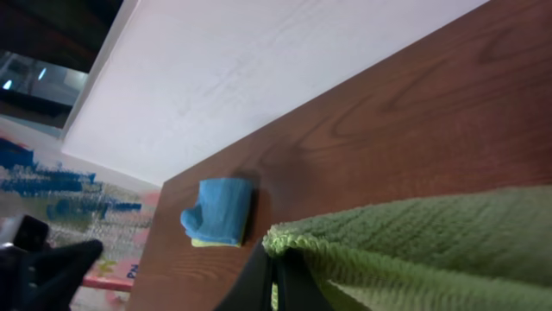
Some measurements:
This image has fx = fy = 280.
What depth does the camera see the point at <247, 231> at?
58.5 centimeters
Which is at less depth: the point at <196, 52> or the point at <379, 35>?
The point at <379, 35>
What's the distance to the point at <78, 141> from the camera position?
104.9 centimeters
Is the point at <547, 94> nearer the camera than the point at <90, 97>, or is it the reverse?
The point at <547, 94>
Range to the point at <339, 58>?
52.6 centimeters
